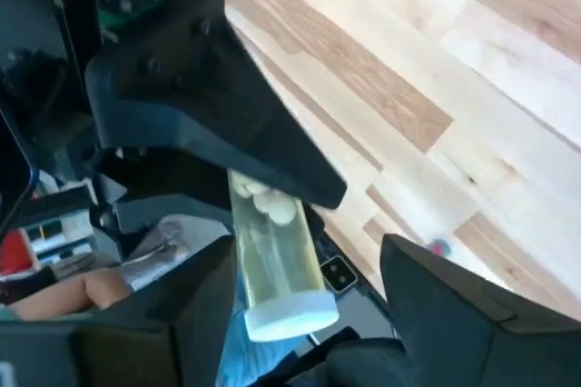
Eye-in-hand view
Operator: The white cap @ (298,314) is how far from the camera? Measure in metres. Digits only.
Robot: 0.097
